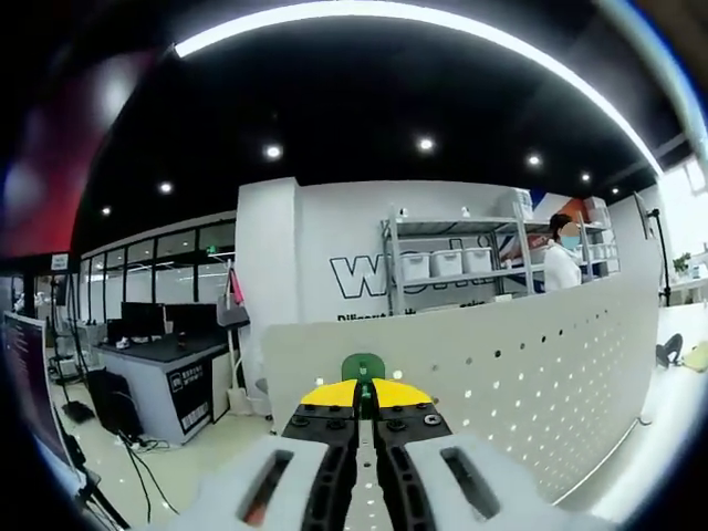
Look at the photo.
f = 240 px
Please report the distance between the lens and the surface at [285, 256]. Roughly 2.307 m.
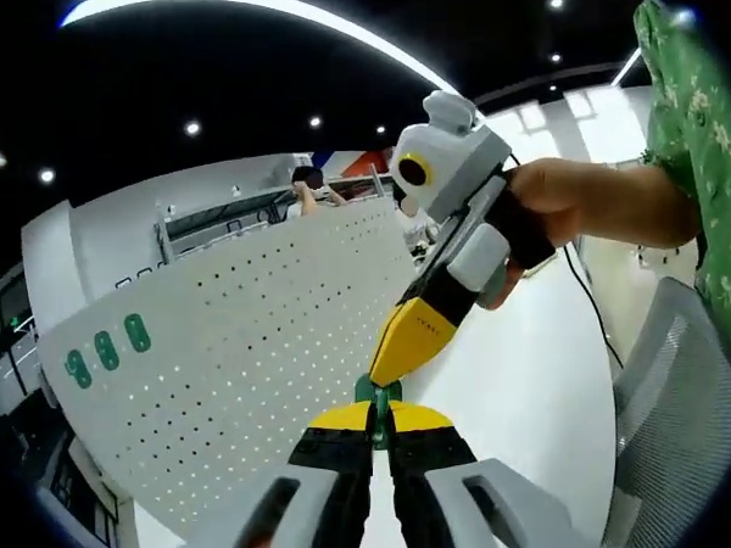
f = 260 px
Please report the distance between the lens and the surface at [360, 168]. Roughly 4.524 m.
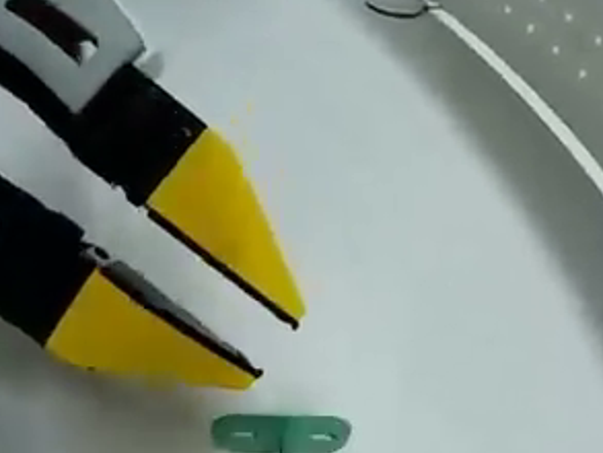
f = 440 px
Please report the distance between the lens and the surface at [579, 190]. Roughly 0.223 m.
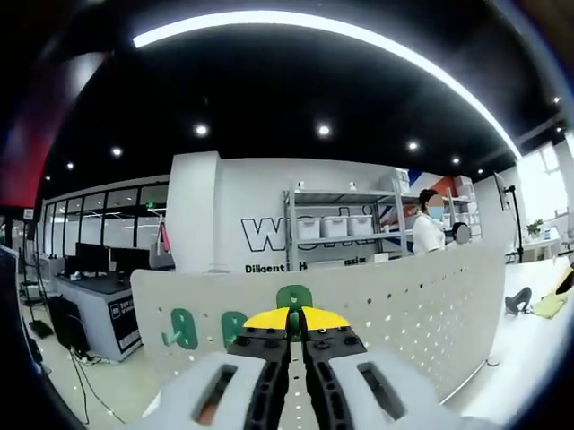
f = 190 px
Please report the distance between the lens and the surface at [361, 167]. Roughly 3.093 m.
